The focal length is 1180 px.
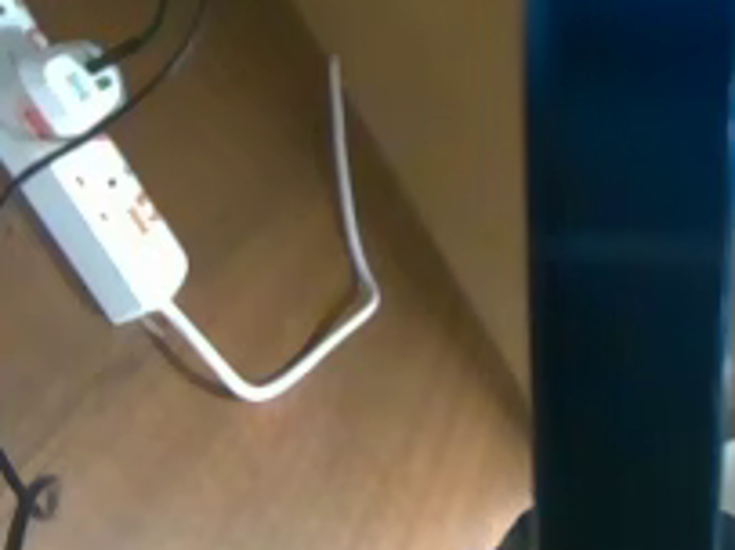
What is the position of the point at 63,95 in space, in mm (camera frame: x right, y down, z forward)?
(-150, -93, 644)

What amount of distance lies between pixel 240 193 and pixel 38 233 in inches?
7.83

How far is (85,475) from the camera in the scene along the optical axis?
2.130 feet

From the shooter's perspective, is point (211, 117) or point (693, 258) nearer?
point (693, 258)

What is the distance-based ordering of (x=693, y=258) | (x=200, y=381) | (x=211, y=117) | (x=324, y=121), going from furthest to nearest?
(x=324, y=121) > (x=211, y=117) > (x=200, y=381) > (x=693, y=258)

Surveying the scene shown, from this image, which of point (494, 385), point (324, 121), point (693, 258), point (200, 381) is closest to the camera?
point (693, 258)

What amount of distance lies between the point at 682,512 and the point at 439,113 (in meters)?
0.99

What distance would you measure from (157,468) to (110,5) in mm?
308

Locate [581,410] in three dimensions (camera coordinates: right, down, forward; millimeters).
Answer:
(11, 7, 58)

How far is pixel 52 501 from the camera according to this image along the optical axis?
2.055ft

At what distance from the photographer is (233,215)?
842 mm

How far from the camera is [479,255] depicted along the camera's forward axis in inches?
42.88

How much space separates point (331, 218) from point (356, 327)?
9.1 centimetres

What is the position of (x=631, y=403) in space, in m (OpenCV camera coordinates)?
(0.013, 0.006, 0.057)

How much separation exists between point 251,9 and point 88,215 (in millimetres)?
340

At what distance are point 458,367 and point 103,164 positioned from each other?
431 millimetres

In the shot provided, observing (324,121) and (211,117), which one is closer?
(211,117)

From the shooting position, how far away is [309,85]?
100.1 cm

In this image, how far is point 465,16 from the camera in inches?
38.69

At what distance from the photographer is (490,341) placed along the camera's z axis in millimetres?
1121

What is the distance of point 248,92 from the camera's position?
0.92m

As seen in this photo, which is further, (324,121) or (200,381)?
(324,121)

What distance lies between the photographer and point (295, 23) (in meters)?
1.02
